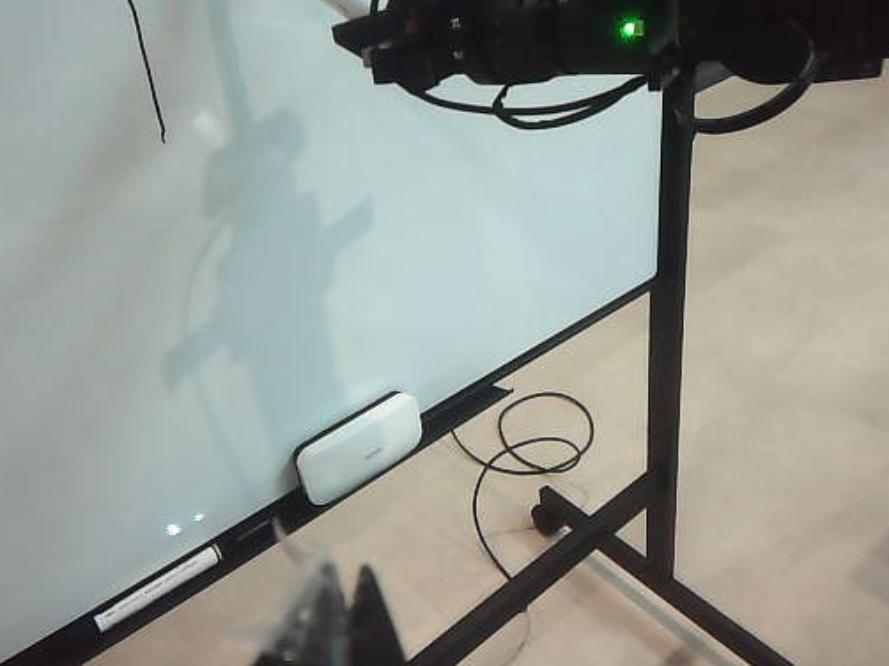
my fingertips and the green light at x=627, y=29, less than 15cm apart? Write 1 for yes and 0 for no.
0
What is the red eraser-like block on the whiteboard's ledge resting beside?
It's white, not red; it rests against the whiteboard.
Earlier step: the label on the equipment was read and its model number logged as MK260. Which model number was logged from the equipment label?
Model MK260
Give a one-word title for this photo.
Whiteboard
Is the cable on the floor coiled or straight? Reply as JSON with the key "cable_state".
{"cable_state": "coiled"}
